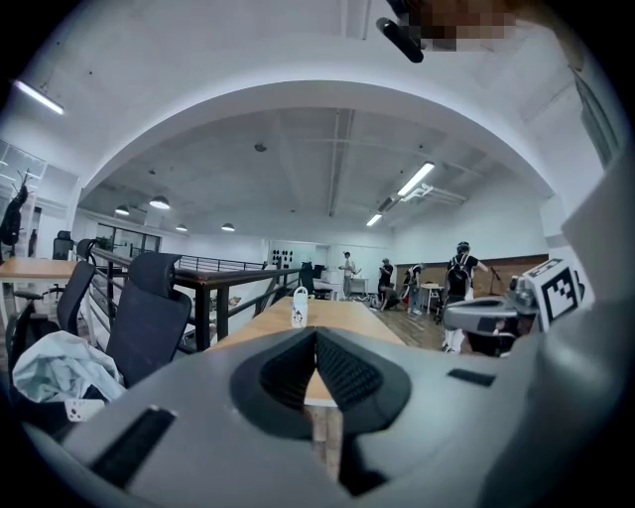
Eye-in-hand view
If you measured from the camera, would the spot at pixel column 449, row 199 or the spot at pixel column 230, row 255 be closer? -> the spot at pixel column 449, row 199
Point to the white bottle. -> column 299, row 308
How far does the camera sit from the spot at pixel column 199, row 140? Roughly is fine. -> 7 feet
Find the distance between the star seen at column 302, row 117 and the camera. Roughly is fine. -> not in the image
